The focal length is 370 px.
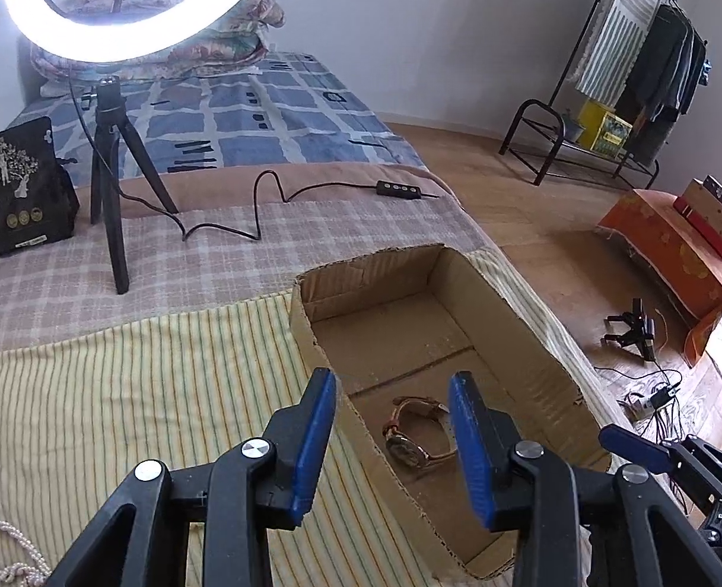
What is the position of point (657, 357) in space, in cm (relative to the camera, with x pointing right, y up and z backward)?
(101.3, -23.0, -94.0)

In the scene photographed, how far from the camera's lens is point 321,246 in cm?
41.5

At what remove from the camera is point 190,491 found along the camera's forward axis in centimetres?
6.6

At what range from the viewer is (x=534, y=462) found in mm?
69

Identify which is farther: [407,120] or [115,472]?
[407,120]

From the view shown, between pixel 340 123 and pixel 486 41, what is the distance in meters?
1.346

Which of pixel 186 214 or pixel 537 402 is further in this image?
pixel 186 214

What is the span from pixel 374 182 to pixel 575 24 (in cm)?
207.8

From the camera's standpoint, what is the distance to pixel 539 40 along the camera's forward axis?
4.958 ft

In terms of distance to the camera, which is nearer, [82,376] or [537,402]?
[82,376]

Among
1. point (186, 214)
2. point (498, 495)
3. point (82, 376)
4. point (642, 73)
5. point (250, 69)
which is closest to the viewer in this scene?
point (498, 495)

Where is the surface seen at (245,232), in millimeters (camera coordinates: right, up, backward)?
(-132, 68, -399)

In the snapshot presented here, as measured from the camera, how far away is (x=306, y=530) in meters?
0.209

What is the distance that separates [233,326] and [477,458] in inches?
10.72

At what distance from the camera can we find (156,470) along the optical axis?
6.8cm

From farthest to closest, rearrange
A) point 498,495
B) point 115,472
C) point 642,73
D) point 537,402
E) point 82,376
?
point 642,73 > point 537,402 > point 82,376 > point 115,472 > point 498,495

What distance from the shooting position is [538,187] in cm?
161.4

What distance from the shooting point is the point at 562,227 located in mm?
1375

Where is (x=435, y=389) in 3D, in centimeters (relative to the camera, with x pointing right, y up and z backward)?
(6.4, -8.4, -30.6)

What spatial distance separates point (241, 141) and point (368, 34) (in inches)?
45.73

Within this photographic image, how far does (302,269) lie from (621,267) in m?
1.485

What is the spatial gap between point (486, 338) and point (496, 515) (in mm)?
289

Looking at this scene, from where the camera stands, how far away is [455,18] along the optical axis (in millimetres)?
1340
